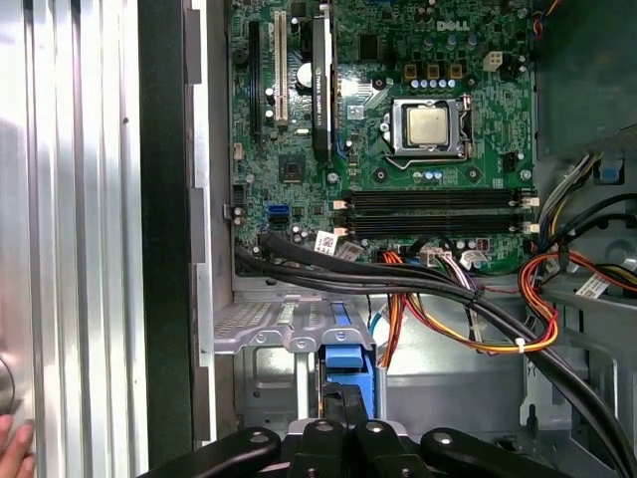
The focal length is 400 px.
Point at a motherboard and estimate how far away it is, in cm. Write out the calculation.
Pixel: (381, 128)
Endpoints: (232, 136), (532, 136)
Size in the image = 532 − 232 = 300 px
True size ≈ 24.4 cm
Distance from the camera = focal length × true size / size in the image = 400 × 24.4 / 300 = 32.5 cm
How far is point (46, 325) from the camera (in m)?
0.335
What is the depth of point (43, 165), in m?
0.333
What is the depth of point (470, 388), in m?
0.336
